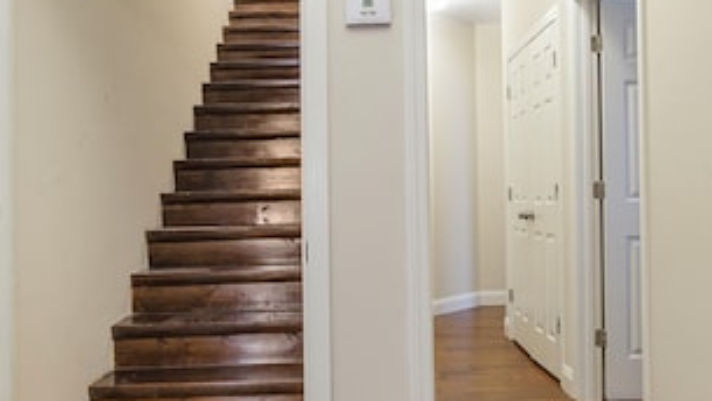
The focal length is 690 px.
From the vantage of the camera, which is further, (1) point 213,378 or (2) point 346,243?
(1) point 213,378

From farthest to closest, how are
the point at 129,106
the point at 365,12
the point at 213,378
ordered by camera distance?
1. the point at 129,106
2. the point at 213,378
3. the point at 365,12

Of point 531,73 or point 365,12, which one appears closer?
point 365,12

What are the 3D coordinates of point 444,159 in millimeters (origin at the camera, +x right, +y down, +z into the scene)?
(873, -390, 6568)

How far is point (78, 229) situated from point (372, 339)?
146 cm

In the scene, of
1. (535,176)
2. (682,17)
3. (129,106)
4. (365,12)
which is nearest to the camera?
(365,12)

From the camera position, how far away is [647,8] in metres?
2.65

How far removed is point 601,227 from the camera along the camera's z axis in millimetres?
3440

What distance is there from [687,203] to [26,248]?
225 centimetres

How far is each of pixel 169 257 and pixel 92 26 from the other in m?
1.17

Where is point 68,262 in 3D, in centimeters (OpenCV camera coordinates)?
(-104, 23, 263)

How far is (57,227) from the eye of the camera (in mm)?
2551

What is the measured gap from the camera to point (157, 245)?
11.6ft

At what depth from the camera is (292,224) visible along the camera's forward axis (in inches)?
141

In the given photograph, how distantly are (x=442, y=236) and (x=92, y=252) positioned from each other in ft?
13.5

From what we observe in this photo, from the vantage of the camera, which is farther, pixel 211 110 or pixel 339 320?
pixel 211 110

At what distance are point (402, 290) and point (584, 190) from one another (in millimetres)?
1999

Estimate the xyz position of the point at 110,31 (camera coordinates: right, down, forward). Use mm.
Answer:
(-1055, -737, 3122)

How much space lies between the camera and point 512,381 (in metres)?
3.93

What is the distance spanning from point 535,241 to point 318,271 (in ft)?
9.21

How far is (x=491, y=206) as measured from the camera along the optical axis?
21.8 ft

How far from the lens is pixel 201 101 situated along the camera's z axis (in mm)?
4704

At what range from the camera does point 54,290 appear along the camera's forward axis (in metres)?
2.51
